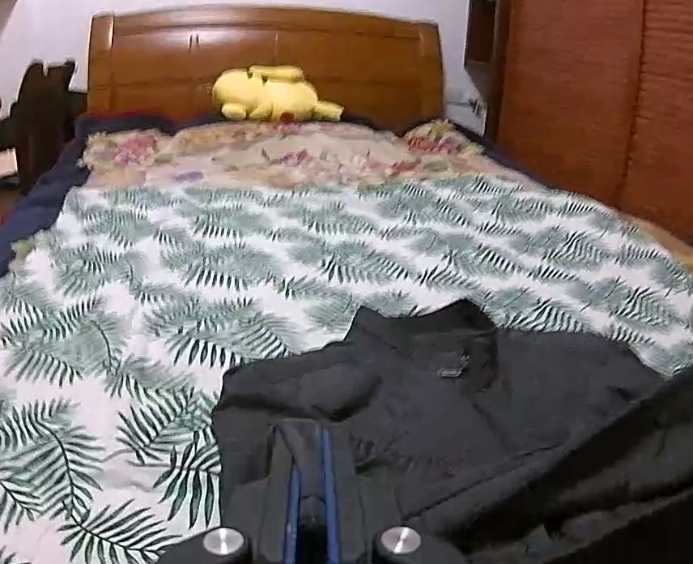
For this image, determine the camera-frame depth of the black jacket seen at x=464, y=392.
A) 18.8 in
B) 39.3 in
A)
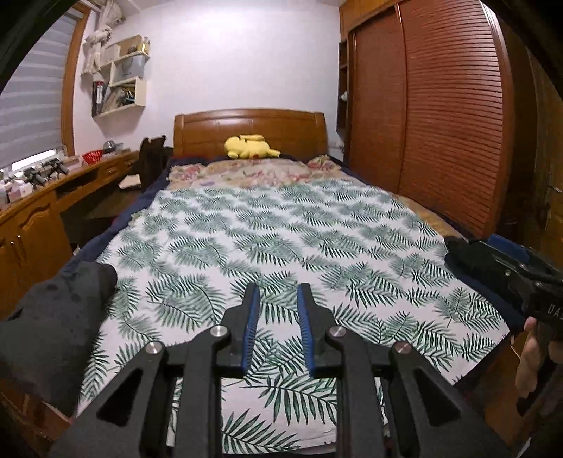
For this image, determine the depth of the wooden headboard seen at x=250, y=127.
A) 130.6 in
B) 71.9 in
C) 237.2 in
B)
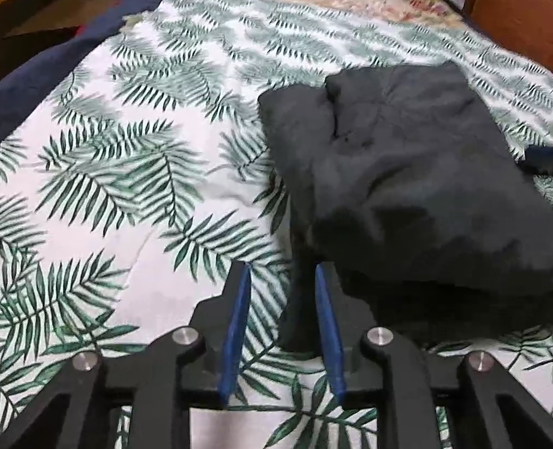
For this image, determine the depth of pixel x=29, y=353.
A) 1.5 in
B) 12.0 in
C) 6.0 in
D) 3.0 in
C)
